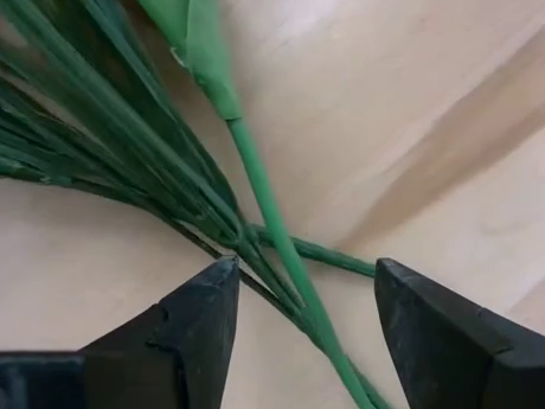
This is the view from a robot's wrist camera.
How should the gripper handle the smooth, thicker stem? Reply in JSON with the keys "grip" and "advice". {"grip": "gentle", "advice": "Close the fingers lightly around the bare part of the stem and lift slowly, so it doesn't bend or drag the thinner stems along."}
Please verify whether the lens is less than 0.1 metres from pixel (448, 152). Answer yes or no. no
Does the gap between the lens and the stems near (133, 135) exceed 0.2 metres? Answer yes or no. no
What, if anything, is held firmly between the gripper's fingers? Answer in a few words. Nothing; the fingers are open.
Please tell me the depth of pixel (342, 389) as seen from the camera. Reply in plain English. Around 0.145 metres.
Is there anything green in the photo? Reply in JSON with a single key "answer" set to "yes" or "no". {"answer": "yes"}
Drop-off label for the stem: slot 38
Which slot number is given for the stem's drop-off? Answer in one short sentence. The stem goes in slot 38.
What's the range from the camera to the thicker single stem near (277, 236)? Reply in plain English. I'd say 0.116 metres.
